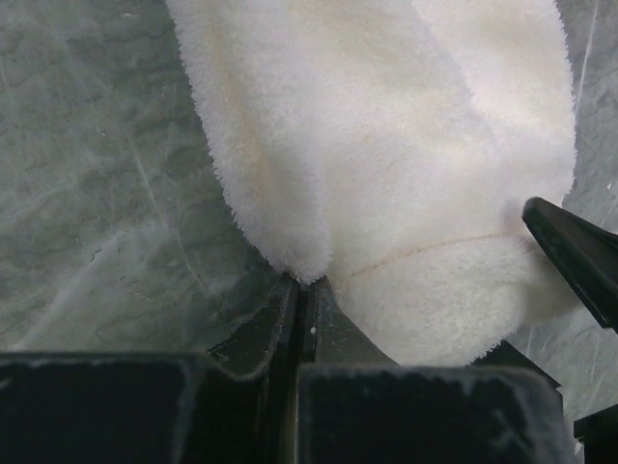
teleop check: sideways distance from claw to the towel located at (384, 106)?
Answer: 2.6 centimeters right, approximately.
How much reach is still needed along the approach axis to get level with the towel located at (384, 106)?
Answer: Roughly 4.6 centimeters.
